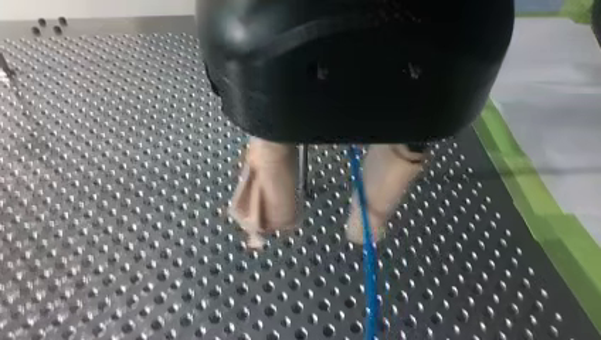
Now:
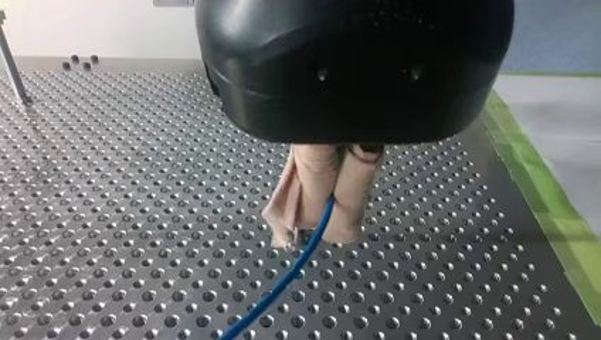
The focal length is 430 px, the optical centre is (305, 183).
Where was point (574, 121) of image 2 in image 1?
[520, 64]
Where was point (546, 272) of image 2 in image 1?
[499, 202]
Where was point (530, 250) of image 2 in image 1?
[487, 185]
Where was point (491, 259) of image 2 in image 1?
[457, 196]
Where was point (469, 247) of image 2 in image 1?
[439, 186]
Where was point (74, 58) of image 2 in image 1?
[41, 22]
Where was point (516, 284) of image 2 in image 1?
[478, 214]
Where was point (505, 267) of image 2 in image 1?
[468, 201]
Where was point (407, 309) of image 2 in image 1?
[396, 241]
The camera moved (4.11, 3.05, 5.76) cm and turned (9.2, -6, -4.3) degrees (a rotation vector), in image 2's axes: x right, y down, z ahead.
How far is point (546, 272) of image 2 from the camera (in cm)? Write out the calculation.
Same point in image 1: (499, 202)
Lens distortion: small
Without the rotation = (499, 202) rotated by (-9.2, 6, 4.3) degrees = (557, 293)
Shift in y = 293 − 272 = 21 px
Pixels from centre = 293 − 183 = 110 px
Depth = (focal length × move down − pixels from centre × move ahead) / shift = (430 × 3.05 − 110 × 5.76) / 21 = (1311.5 − 633.6) / 21 = 677.9 / 21 = 32.3 cm
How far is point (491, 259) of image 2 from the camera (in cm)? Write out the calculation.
Same point in image 1: (457, 196)
Lens distortion: small
Without the rotation = (457, 196) rotated by (-9.2, 6, 4.3) degrees = (509, 282)
Shift in y = 282 − 259 = 23 px
Pixels from centre = 282 − 183 = 99 px
Depth = (focal length × move down − pixels from centre × move ahead) / shift = (430 × 3.05 − 99 × 5.76) / 23 = (1311.5 − 570.24) / 23 = 741.26 / 23 = 32.2 cm
